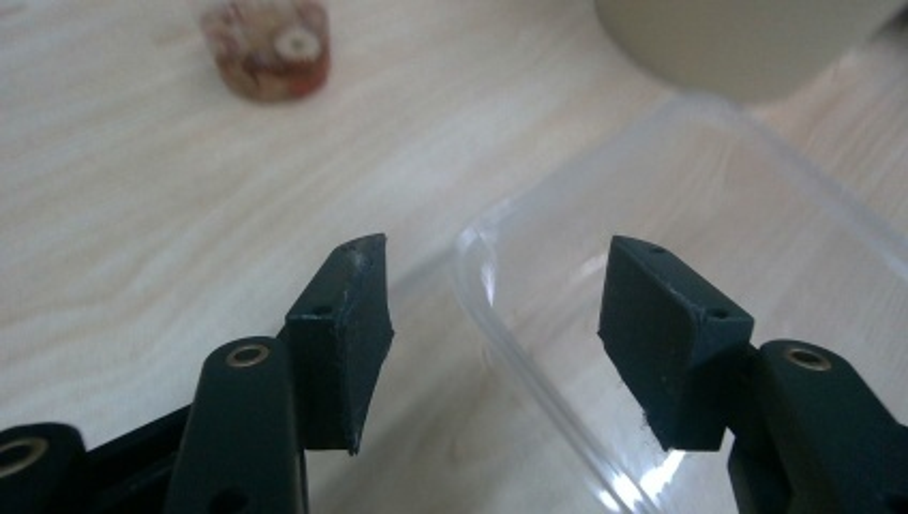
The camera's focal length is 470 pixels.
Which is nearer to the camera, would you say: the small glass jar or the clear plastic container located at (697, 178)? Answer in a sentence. In the comparison between the small glass jar and the clear plastic container located at (697, 178), the closer to the camera is the small glass jar.
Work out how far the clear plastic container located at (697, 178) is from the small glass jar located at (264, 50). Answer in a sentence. The small glass jar located at (264, 50) lies at a distance from the clear plastic container located at (697, 178) of about 0.198 m.
